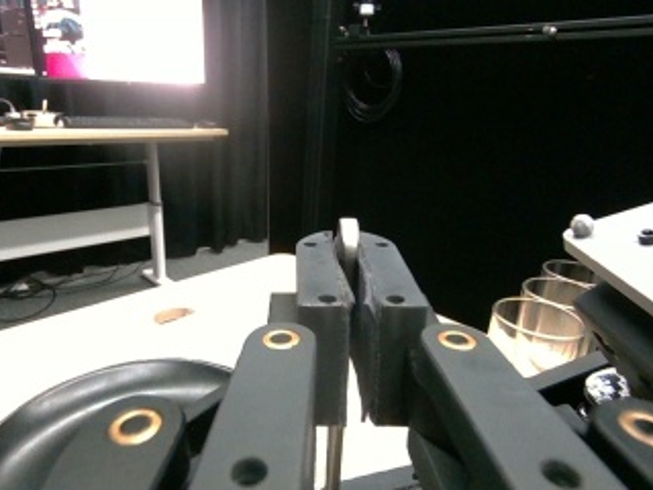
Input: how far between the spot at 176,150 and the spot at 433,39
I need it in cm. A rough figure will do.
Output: ~141 cm
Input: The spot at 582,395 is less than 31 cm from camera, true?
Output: Yep
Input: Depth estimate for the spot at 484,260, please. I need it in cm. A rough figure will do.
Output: Its depth is about 132 cm.
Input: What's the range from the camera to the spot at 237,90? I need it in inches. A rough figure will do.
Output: I'd say 93 in.
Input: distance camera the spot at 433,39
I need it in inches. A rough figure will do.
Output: Around 49 in.
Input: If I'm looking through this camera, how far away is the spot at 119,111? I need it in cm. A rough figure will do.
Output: Somewhere near 186 cm.
